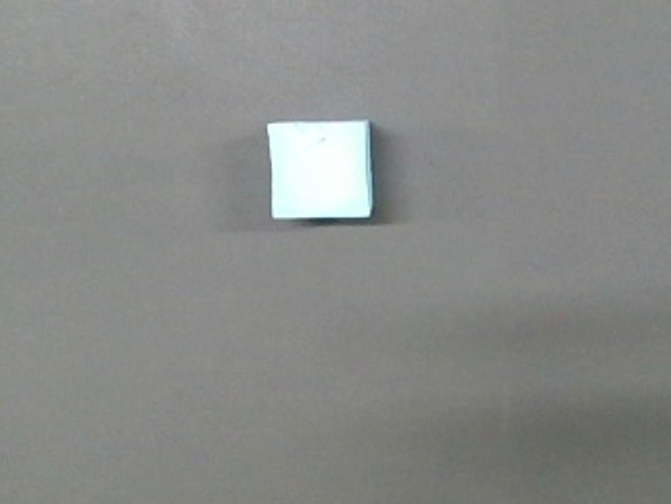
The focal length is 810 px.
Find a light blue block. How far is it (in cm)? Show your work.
Pixel: (320, 159)
Endpoints: (318, 121), (321, 219)
Size in pixels = √((321 − 318)² + (219 − 121)²) = 98 px
True size ≈ 6.0 cm
Distance = focal length × true size / size in pixels = 810 × 6.0 / 98 = 49.6 cm
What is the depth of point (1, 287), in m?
0.572
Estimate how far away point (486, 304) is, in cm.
58.0
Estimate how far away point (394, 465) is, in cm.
60.7
